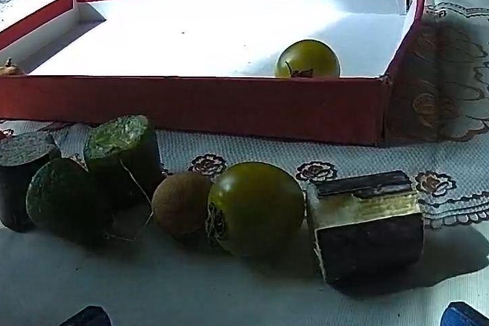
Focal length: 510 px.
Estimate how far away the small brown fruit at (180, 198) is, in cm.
19.3
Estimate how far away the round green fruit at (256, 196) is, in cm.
17.9
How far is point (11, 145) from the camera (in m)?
0.215
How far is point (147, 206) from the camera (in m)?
0.215
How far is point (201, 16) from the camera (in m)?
0.402
